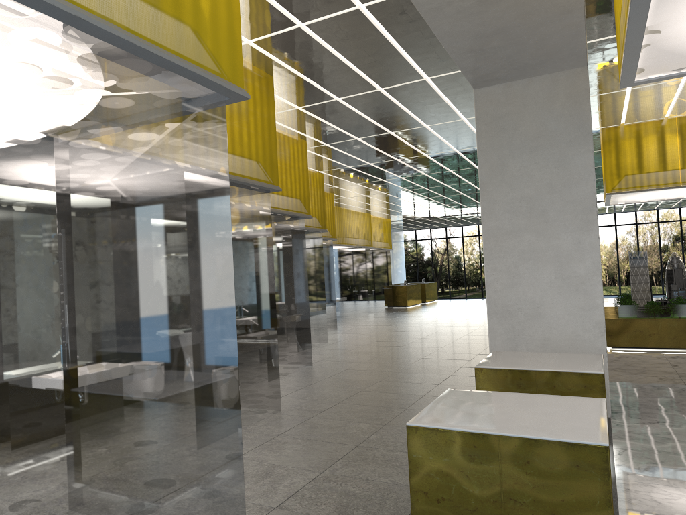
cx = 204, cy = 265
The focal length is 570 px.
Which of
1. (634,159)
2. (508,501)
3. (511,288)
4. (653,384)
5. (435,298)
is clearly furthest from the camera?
(435,298)

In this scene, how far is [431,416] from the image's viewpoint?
181 inches

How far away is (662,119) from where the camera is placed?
568 inches

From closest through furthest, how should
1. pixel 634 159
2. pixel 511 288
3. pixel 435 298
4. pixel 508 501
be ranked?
1. pixel 508 501
2. pixel 511 288
3. pixel 634 159
4. pixel 435 298

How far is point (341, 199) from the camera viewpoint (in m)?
26.9

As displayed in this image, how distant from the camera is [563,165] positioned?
8.96 metres

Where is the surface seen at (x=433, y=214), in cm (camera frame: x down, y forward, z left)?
(-324, 3571, -1436)

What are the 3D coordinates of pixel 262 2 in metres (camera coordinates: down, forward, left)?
(-3.42, 7.42, -0.77)

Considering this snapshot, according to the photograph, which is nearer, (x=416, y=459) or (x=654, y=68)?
(x=416, y=459)

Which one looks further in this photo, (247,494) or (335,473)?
(335,473)

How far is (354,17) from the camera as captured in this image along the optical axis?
7.98 m

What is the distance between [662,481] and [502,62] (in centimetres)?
582

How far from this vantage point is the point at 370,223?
1323 inches

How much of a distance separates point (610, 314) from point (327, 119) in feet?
35.4

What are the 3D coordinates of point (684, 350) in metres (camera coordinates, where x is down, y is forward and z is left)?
(2.17, 14.74, -12.39)

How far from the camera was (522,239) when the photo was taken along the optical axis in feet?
30.4

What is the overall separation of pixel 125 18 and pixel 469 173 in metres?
20.5

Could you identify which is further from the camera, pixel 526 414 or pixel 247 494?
pixel 247 494

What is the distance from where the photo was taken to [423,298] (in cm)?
4224

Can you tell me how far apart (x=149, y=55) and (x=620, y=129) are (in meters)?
15.9

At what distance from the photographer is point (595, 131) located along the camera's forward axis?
15.5 meters

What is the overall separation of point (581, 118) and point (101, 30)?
27.7 ft

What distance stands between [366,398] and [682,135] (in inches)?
438
